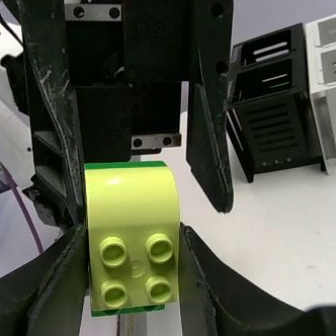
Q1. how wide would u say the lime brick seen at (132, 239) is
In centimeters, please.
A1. About 3.0 centimetres.

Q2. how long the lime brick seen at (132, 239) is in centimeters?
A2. About 5.4 centimetres.

